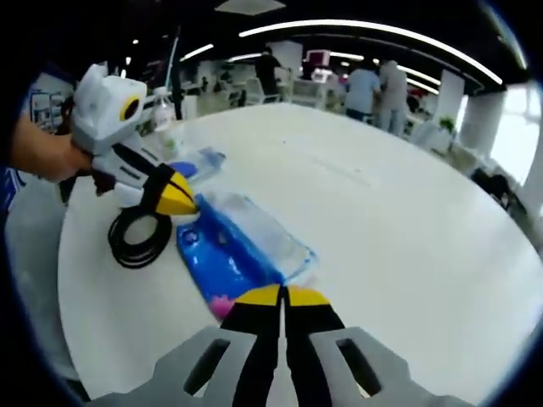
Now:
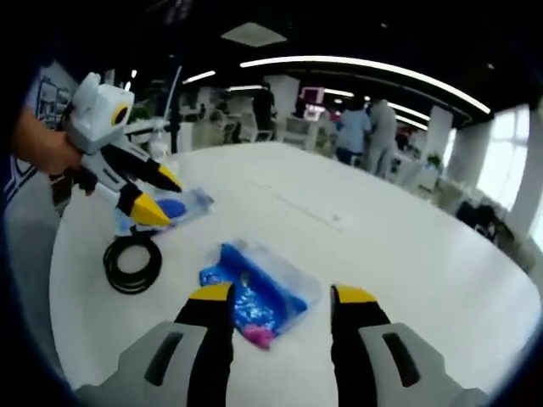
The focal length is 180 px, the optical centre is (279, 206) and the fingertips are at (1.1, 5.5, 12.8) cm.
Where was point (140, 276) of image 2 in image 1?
[147, 246]
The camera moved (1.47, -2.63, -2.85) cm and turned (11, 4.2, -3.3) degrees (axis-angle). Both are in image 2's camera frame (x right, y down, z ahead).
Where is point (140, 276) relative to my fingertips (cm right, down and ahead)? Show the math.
Match in image 1: (147, 246)
Lens distortion: too large to triangulate
Estimated depth: about 18.0 cm
Right of the camera: about -19.2 cm
Down from the camera: about 9.7 cm
From the fingertips = (right, down, depth) - fingertips = (-19.2, 9.7, 18.0) - (1.1, 5.5, 12.8) = (-20.3, 4.2, 5.2) cm
Between the fingers? no
